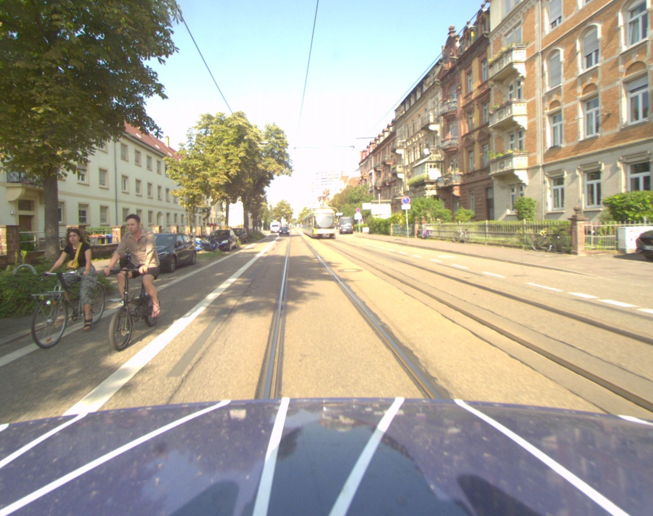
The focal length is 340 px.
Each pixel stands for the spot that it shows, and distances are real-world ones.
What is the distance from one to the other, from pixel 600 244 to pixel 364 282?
13.8 metres

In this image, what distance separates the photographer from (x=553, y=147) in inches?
907

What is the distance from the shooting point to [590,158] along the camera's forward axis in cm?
2050

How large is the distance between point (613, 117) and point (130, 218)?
34.9m

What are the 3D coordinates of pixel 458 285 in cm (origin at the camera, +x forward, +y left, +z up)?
(925, -328, -67)

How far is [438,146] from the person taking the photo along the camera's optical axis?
127 feet

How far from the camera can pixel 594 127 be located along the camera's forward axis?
20438 mm

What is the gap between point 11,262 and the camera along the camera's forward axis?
9.82 metres

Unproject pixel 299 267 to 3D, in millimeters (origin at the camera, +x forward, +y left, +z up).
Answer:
(13122, 1157, -324)

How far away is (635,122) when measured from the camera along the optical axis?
1847cm

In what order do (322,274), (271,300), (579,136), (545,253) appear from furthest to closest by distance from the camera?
(579,136)
(545,253)
(322,274)
(271,300)

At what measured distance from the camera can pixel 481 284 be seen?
366 inches

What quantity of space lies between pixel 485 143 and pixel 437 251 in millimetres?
15854

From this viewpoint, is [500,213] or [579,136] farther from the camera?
[500,213]

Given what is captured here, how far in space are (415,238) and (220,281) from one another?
23.1m

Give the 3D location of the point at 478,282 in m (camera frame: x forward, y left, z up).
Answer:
(9.51, -3.87, -0.62)

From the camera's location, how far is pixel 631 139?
59.7ft

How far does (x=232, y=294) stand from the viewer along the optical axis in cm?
819

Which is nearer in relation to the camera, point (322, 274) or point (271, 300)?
point (271, 300)

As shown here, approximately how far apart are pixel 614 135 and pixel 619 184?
256 cm

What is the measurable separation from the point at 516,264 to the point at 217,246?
580 inches

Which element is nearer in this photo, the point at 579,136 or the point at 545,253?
the point at 545,253

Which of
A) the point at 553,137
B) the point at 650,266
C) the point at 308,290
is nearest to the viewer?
the point at 308,290
